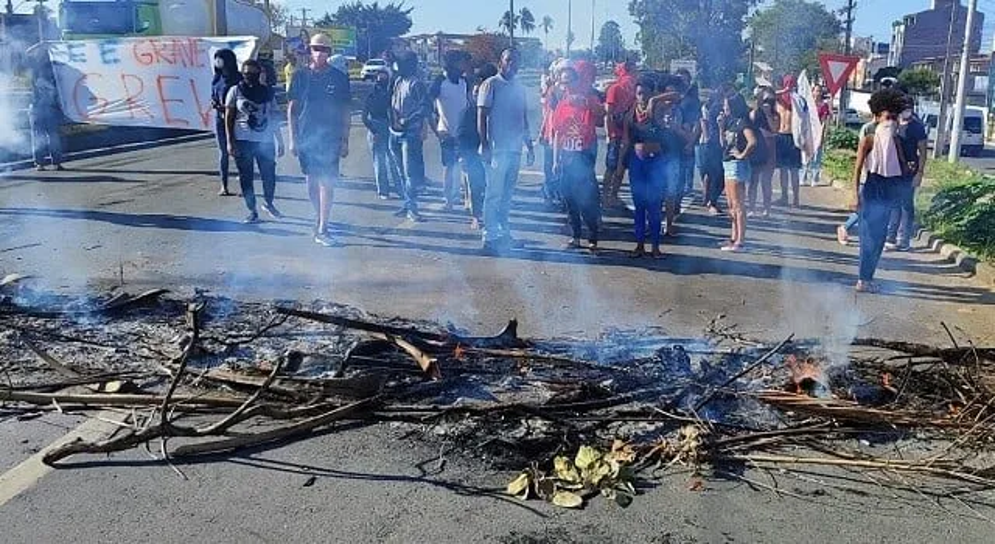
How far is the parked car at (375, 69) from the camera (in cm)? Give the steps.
Edge pixels: (359, 76), (387, 62)
Actual size ~ 35.3 cm
Size in pixels = sqrt((387 - 359)**2 + (76 - 62)**2) = 31 px
Focal length ~ 940 px
Depth = focal length * actual size / size in pixels = 940 * 35.3 / 31 = 1070.4 cm
